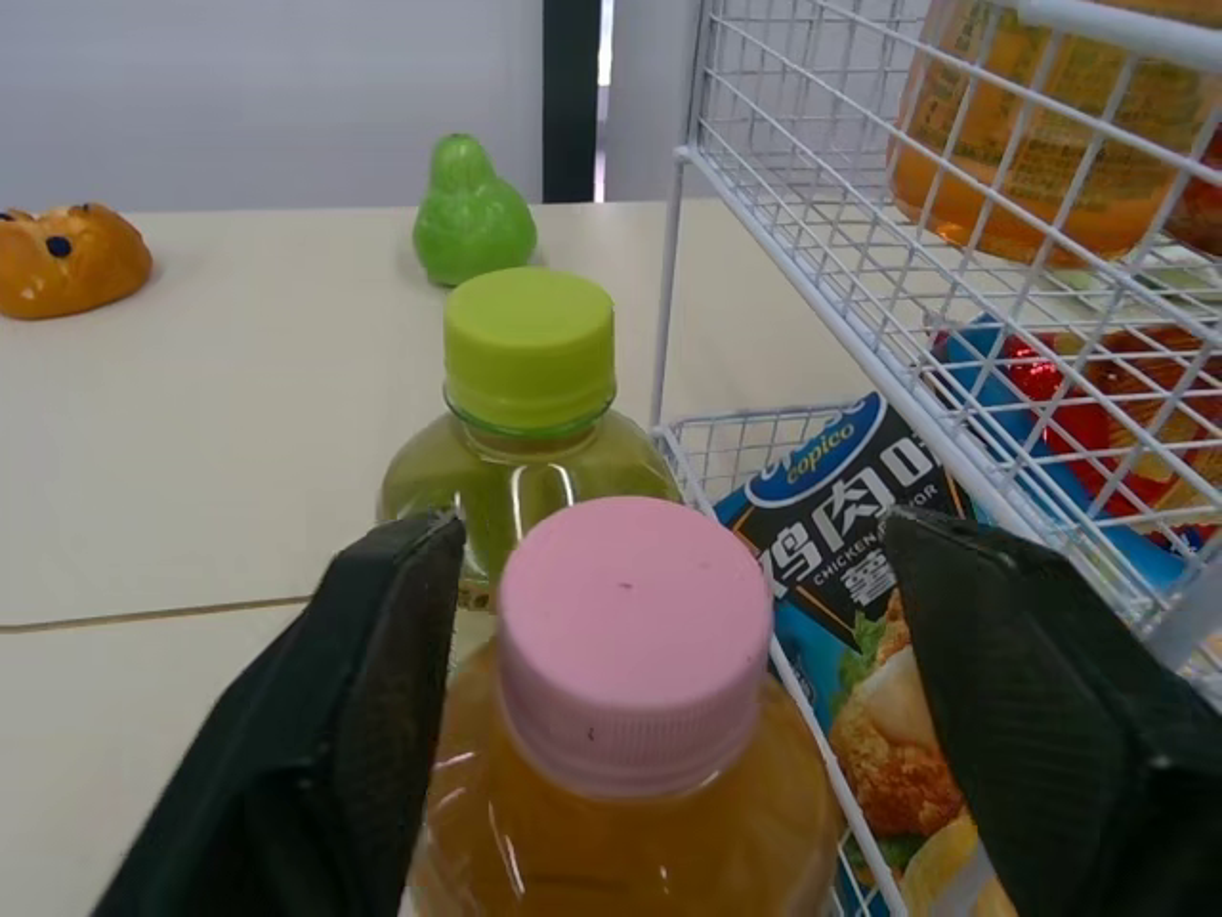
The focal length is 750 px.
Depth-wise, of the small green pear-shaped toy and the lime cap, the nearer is the lime cap.
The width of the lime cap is 2.9cm.
